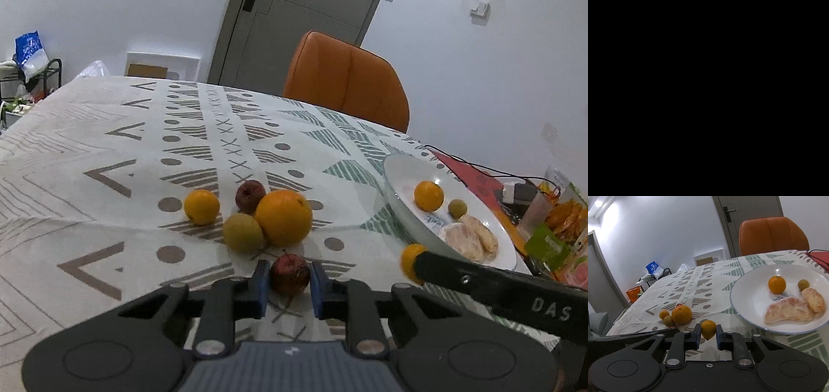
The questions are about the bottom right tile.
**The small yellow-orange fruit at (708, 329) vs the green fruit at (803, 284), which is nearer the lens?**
The small yellow-orange fruit.

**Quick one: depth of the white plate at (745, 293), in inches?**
Approx. 9.3 inches.

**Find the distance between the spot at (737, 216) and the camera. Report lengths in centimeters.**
Approx. 134.2 centimeters.

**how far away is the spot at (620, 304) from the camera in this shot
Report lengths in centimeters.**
Approx. 229.7 centimeters.

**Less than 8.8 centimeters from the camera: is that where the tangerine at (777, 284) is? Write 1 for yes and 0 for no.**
0

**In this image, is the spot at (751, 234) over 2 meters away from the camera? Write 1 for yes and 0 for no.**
0

